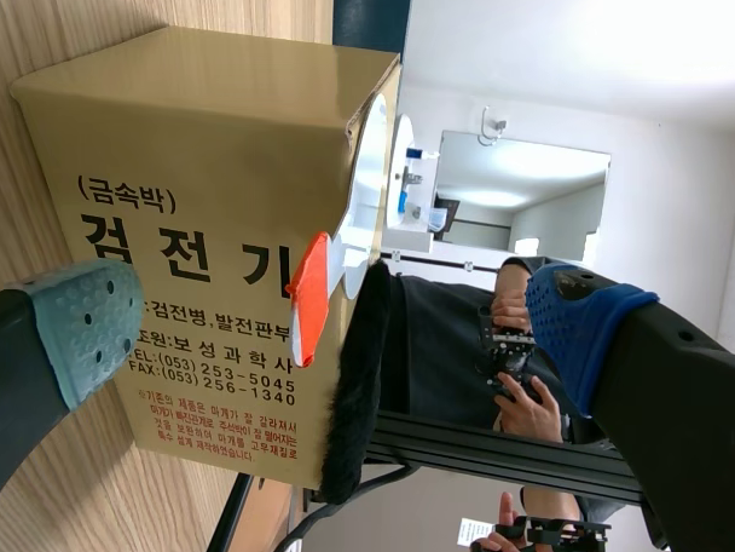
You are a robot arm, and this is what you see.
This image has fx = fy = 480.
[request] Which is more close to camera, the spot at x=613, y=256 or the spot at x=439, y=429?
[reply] the spot at x=439, y=429
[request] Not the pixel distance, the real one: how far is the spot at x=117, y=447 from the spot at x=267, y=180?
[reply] 167 mm
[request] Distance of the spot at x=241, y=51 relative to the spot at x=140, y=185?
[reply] 72 mm
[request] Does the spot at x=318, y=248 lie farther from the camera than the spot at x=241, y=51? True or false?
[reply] false
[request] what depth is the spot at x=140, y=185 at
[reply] 145 mm
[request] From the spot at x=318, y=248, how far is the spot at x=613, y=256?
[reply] 2812 mm
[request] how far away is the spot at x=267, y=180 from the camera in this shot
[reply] 135 mm
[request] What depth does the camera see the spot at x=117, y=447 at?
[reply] 225 mm
